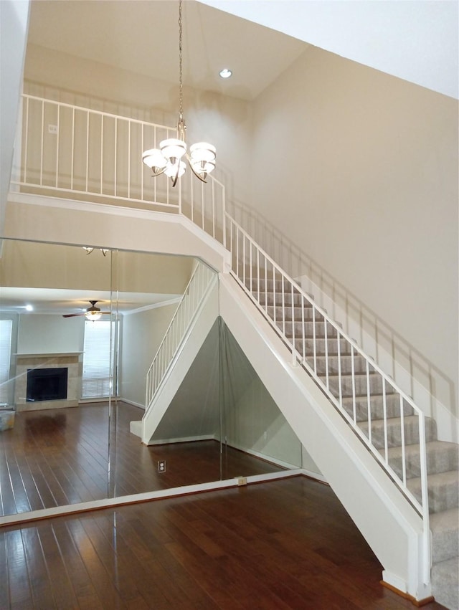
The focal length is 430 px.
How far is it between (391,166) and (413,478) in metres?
2.80

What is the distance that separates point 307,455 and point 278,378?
1.90 meters

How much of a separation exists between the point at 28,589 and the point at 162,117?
18.3 ft

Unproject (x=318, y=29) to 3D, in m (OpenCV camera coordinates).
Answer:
(0.33, -1.02, 1.59)

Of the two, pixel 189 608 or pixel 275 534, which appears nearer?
pixel 189 608

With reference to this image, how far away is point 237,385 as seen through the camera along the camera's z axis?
4.98 meters

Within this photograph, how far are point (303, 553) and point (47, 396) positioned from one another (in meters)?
2.67

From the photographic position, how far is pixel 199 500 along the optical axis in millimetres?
4309

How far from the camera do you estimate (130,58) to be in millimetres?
5695

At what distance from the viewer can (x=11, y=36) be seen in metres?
1.31

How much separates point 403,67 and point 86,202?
121 inches

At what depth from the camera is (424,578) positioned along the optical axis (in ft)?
8.45

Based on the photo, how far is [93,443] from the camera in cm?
419

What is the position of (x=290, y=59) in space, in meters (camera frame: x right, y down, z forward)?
(0.82, -3.27, 5.73)

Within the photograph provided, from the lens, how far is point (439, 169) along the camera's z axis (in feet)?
12.0

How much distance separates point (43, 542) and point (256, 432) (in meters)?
2.60

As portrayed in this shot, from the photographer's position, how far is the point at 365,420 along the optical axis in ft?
11.6

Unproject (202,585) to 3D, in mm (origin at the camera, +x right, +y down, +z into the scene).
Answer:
(-171, 1783, 2730)

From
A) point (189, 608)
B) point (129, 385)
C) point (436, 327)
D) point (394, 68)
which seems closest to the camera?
point (394, 68)

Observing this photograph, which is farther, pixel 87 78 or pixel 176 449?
pixel 87 78

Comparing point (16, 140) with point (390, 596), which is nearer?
point (390, 596)

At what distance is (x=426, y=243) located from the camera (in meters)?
3.77

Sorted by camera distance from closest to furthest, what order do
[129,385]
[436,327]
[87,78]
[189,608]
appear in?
[189,608] → [436,327] → [129,385] → [87,78]
